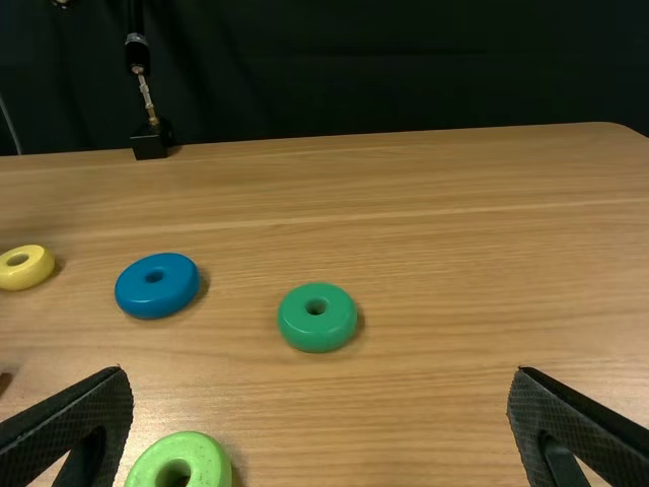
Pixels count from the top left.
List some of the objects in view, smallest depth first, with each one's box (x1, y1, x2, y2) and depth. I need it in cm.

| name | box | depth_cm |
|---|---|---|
| light green ring | [125, 431, 232, 487] | 20.4 |
| dark green ring | [278, 283, 357, 352] | 27.8 |
| blue ring | [115, 253, 199, 319] | 31.6 |
| yellow ring | [0, 245, 55, 291] | 34.4 |

